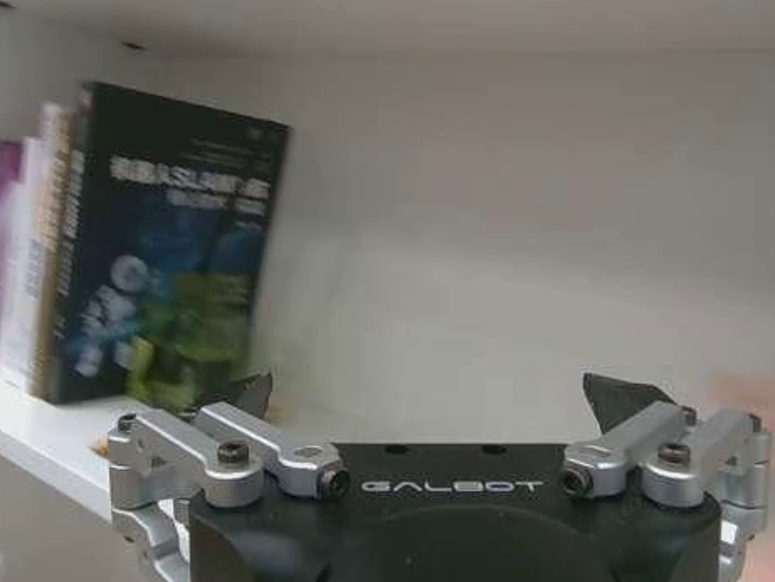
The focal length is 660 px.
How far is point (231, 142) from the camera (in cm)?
60.2
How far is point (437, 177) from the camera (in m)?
0.555
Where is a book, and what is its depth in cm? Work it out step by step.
Location: (172, 192)
Edge pixels: (130, 393), (186, 104)
Span in the image = √((186 - 130)² + (393 - 104)²) = 294 px
True span ≈ 25.2 cm
Depth = focal length × true span / span in the image = 660 × 25.2 / 294 = 56.6 cm
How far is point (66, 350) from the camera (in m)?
0.520
